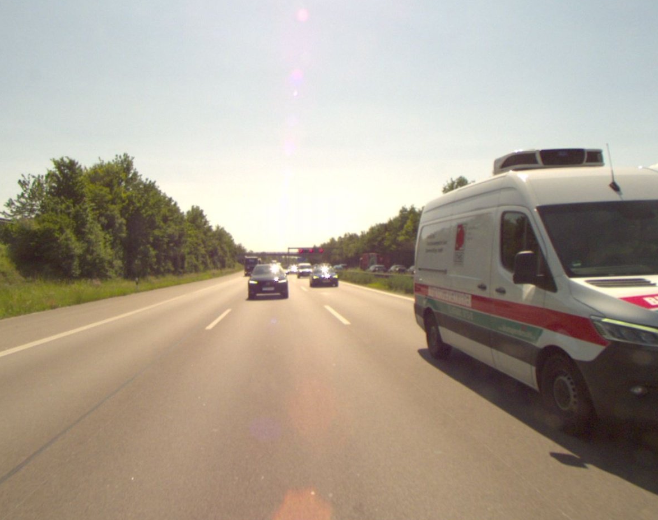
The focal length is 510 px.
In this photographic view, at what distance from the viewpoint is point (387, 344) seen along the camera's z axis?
10414 millimetres

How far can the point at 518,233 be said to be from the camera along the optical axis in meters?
7.80

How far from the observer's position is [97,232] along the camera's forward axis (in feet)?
126

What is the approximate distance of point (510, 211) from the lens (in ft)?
27.6

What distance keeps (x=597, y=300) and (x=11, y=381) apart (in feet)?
27.5

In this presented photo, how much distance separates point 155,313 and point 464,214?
44.3 feet

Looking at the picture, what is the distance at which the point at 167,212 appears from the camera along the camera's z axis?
212 ft

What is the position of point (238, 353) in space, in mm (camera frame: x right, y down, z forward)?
(-1748, 1799, 9587)

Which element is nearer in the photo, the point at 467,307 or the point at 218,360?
the point at 467,307

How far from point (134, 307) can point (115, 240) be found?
24.6 meters

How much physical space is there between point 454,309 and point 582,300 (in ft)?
4.92

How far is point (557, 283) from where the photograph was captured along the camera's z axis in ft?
23.0

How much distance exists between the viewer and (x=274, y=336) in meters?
11.6

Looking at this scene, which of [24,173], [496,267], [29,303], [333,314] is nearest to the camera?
[496,267]

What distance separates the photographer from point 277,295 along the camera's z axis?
89.5 feet

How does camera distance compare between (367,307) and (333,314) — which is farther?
(367,307)

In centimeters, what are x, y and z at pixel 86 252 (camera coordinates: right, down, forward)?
(-1782, -56, 3580)

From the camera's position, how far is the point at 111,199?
45700 millimetres

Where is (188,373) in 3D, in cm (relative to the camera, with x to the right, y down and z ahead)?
(-226, 181, 791)

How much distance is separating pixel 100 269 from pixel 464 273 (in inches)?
1438

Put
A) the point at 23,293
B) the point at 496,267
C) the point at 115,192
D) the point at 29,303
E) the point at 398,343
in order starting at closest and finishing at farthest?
the point at 496,267
the point at 398,343
the point at 29,303
the point at 23,293
the point at 115,192

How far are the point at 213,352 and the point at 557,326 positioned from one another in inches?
244

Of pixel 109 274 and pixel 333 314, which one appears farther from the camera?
pixel 109 274
